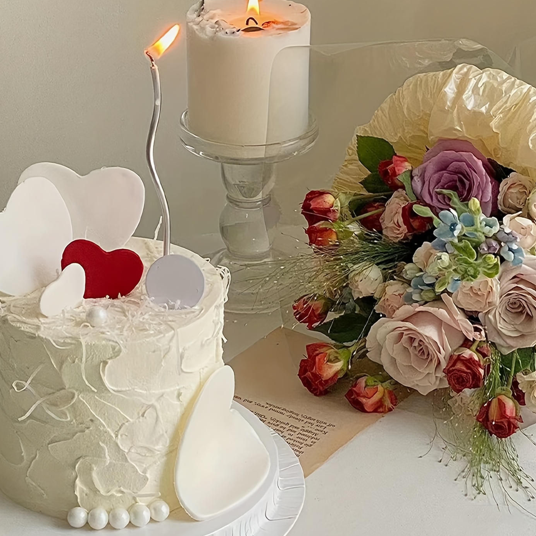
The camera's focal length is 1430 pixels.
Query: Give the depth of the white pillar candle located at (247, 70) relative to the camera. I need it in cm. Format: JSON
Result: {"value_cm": 107.3}
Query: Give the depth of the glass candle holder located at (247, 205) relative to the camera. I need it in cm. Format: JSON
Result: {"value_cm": 114.4}
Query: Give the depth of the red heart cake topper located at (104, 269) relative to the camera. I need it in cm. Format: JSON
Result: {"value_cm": 86.1}
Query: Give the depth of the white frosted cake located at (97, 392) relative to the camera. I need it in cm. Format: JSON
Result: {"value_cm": 81.8}
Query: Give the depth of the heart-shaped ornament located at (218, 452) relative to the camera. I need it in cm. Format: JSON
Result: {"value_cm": 87.9}
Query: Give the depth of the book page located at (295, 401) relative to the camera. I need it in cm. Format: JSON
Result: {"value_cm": 101.4}
